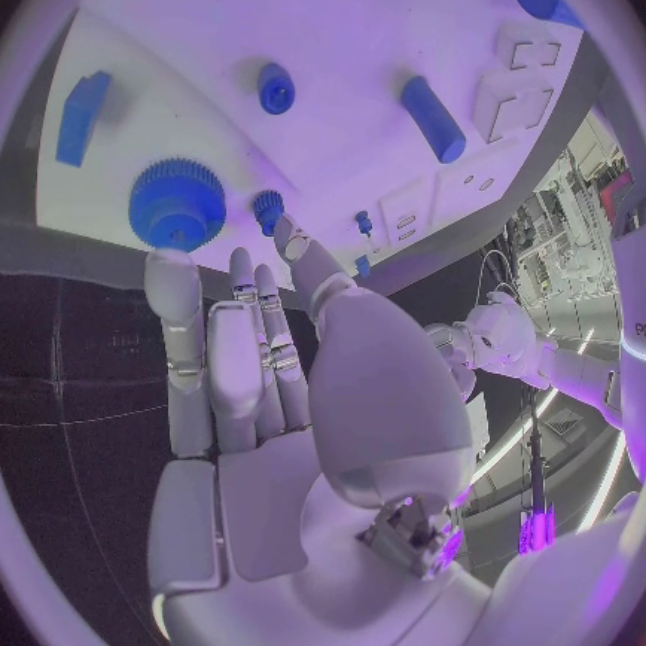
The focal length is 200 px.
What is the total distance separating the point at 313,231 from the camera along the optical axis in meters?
0.190

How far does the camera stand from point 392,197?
0.172 meters

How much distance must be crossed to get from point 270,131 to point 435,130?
78 millimetres

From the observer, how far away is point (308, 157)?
0.324 feet

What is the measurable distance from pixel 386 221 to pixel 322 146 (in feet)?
0.427

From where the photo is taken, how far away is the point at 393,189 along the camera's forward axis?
0.551ft

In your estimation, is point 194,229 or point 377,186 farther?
point 377,186

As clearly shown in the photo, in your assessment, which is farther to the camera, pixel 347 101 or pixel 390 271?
pixel 390 271

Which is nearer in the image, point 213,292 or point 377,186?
point 377,186

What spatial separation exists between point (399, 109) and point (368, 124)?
0.064 feet

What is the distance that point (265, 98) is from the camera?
0.053 m

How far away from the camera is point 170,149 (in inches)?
2.66

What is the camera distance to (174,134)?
0.206ft

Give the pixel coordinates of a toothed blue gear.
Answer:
(174, 204)

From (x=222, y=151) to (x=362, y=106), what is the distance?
2.97 inches

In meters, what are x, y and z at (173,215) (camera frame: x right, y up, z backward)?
(-0.080, 0.045, -0.084)

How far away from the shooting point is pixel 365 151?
10.7 centimetres

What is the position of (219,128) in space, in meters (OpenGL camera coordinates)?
(-0.051, 0.075, -0.072)
